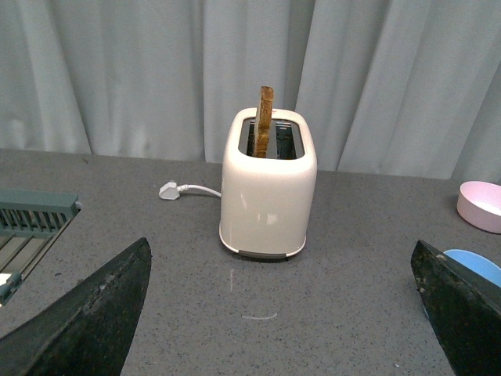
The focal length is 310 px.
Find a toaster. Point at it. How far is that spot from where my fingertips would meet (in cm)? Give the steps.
Where the fingertips would meet: pixel (277, 258), depth: about 10.2 cm
Toaster: pixel (267, 192), depth: about 40.6 cm
Forward = object depth - fingertip depth = 40.6 - 10.2 = 30.4 cm
Right of the fingertips: about 1.3 cm
Down from the fingertips: about -2.2 cm
Distance = sqrt(forward^2 + right^2 + down^2) = sqrt(30.4^2 + 1.3^2 + (-2.2)^2) = 30.5 cm
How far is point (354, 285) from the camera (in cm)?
44.6
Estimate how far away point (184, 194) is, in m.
0.616
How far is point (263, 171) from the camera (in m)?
0.394
